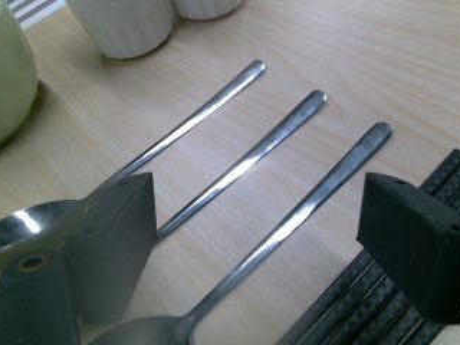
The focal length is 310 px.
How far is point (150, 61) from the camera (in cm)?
22.1
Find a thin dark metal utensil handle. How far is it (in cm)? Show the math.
Location: (364, 150)
Endpoints: (190, 323), (388, 125)
Apparent size = √((388 − 190)² + (323 − 125)²) = 280 px
Actual size ≈ 13.4 cm
Depth = focal length × actual size / apparent size = 310 × 13.4 / 280 = 14.8 cm
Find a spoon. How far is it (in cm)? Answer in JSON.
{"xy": [158, 329], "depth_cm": 12.6}
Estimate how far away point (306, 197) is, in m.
0.149
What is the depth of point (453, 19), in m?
0.193
